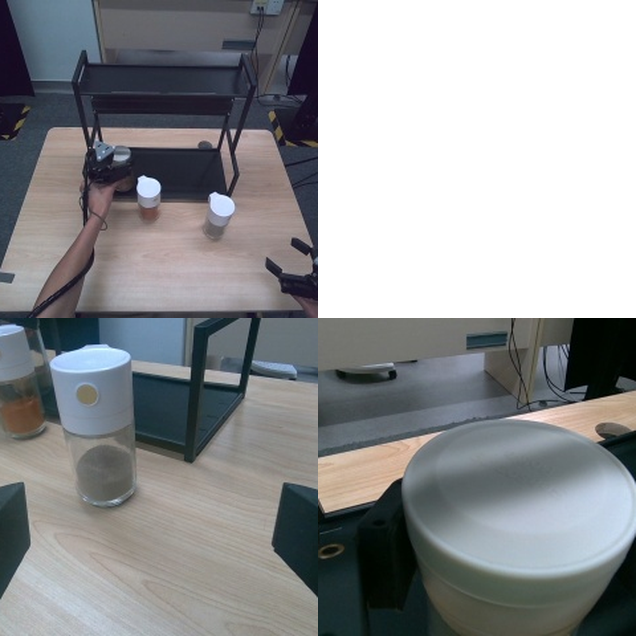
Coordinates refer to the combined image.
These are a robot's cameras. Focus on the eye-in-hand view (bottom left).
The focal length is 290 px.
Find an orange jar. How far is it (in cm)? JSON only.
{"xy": [12, 381], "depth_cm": 35.3}
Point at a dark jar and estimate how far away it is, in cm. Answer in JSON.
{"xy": [101, 426], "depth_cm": 22.5}
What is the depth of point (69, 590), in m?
0.216
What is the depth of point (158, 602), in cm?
20.4
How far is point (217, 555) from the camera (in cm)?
23.3
